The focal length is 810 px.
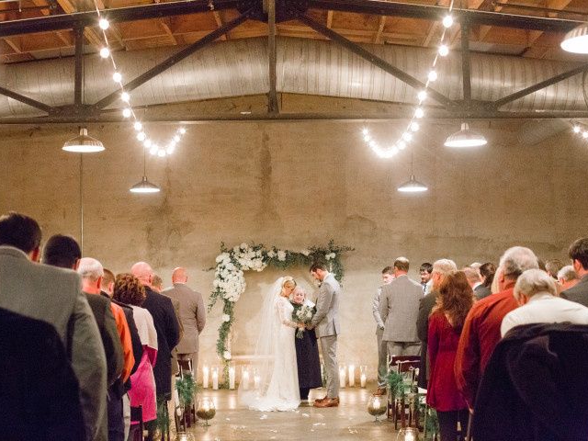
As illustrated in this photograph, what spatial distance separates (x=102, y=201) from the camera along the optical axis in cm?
1250

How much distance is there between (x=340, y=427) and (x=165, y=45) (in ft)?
18.3

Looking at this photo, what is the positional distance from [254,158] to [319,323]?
374 cm

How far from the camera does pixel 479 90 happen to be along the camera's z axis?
10.3m

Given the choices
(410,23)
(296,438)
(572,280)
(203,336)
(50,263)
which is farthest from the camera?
(203,336)

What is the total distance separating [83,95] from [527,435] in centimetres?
839

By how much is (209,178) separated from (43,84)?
3143 millimetres

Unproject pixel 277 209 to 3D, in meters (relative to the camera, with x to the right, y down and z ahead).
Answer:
(-0.26, -0.16, 12.57)

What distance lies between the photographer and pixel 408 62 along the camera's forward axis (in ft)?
33.8

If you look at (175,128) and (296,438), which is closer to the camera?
(296,438)

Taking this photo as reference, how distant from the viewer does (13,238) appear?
9.51 feet

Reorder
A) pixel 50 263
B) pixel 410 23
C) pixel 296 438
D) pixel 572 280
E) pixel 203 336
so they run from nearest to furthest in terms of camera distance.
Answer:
pixel 50 263 < pixel 572 280 < pixel 296 438 < pixel 410 23 < pixel 203 336

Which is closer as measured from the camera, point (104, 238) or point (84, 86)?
point (84, 86)

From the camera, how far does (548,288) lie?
3.75 m

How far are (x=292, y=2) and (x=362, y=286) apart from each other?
541 cm

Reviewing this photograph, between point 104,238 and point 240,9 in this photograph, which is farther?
point 104,238

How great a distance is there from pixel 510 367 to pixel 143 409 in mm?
3093

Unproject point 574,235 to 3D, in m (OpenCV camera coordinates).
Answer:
(4.34, 0.23, 12.58)

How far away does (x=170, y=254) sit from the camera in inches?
491

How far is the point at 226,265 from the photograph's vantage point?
12.2 m

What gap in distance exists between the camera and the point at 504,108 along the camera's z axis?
10879mm

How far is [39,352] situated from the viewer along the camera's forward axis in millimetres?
2176

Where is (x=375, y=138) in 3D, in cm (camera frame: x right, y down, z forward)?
(127, -128, 1268)
